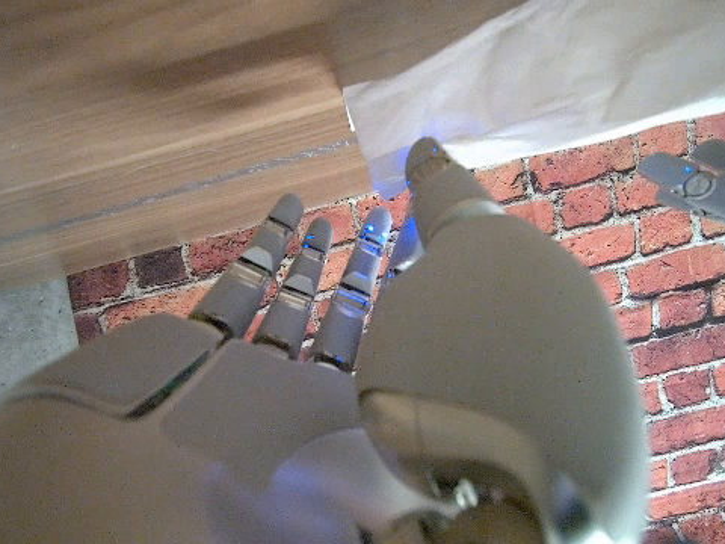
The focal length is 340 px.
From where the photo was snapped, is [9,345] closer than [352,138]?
No

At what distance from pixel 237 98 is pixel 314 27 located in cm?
6.3

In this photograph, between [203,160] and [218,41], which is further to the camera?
[203,160]

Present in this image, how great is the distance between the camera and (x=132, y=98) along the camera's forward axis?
0.165 metres

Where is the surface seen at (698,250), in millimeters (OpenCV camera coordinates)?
(588, -35, 603)

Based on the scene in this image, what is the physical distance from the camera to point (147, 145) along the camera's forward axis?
21.4 centimetres

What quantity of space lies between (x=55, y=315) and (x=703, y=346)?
1144 millimetres

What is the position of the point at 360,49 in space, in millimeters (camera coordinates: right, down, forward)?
(-1, -107, 179)

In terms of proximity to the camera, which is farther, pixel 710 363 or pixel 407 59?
pixel 710 363

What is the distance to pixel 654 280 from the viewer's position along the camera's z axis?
602 millimetres

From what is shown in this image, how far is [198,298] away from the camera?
0.573m

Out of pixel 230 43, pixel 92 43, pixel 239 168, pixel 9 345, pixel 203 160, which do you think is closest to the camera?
pixel 92 43

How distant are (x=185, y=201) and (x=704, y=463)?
95.8cm

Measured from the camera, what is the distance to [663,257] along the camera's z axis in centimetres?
60.1

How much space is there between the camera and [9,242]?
323mm

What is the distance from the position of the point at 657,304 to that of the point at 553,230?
0.751ft

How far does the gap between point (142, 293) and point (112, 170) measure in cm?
40.2

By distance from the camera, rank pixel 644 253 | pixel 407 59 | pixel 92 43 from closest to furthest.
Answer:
1. pixel 92 43
2. pixel 407 59
3. pixel 644 253

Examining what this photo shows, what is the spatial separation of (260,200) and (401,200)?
0.247 m

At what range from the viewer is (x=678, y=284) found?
1.985 feet

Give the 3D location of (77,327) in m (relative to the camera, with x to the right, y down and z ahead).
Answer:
(-0.491, 0.088, 0.565)

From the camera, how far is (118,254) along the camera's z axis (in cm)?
51.3

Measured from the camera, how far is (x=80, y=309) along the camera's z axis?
563 millimetres
